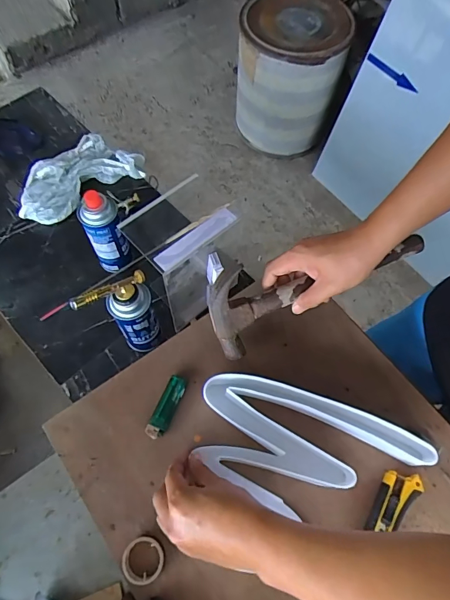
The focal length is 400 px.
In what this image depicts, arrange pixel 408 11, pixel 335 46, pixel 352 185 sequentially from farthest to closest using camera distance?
pixel 352 185, pixel 335 46, pixel 408 11

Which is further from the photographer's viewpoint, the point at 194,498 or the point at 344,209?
the point at 344,209

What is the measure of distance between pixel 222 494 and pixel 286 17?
1.545m

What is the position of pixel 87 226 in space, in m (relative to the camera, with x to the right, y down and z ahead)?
(-0.234, -0.125, 0.678)

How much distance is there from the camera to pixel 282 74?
1.326 m

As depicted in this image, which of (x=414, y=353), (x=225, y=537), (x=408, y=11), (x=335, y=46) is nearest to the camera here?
(x=225, y=537)

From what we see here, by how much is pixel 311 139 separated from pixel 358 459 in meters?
1.431

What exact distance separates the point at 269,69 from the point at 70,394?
3.903 ft

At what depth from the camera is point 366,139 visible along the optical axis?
148.4cm

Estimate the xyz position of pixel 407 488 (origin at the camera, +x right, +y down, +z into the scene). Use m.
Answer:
(0.214, 0.221, 0.469)

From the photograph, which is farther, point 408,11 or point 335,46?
point 335,46

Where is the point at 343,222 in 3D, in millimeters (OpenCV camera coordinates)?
(467, -304, 1567)

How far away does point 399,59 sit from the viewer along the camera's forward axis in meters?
1.269

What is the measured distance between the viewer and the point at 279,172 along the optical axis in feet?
5.506

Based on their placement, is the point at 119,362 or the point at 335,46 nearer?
the point at 119,362

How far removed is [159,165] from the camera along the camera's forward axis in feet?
5.520

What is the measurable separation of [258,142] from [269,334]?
1258mm

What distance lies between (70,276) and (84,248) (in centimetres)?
7.6

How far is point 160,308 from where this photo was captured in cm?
78.0

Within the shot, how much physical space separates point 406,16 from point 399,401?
121.3cm

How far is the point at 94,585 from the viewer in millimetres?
450

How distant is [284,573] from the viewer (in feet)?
1.092

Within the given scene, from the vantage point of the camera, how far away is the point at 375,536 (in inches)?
12.37
